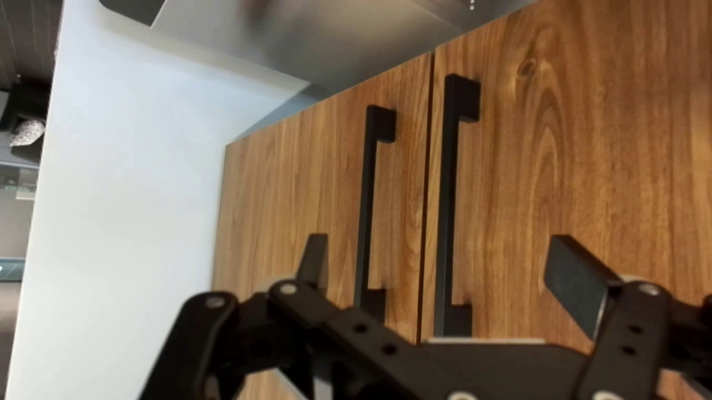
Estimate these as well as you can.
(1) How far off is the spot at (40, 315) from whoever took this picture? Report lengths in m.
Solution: 0.690 metres
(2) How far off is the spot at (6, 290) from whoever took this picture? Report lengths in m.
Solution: 4.972 metres
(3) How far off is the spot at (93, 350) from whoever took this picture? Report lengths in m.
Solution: 0.731 metres
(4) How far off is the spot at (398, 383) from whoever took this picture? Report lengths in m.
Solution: 0.073 metres
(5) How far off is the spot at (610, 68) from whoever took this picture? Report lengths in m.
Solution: 0.265 metres
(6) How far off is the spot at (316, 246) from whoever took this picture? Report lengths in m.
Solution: 0.143 metres
